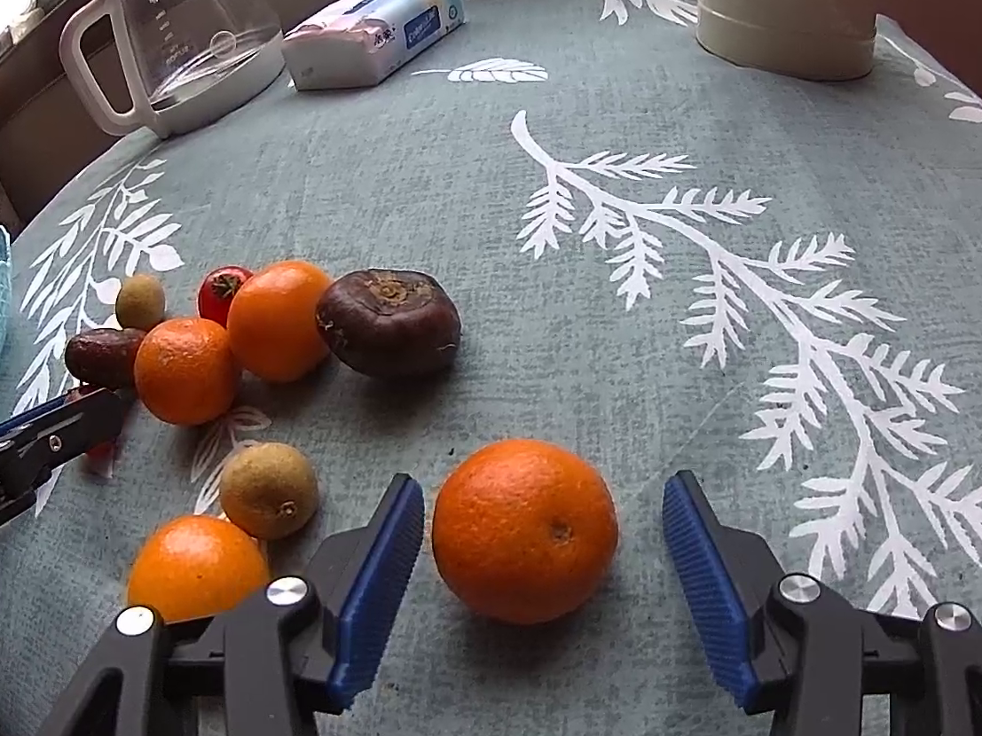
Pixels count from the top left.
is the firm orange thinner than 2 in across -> Yes
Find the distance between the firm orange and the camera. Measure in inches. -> 3.8 in
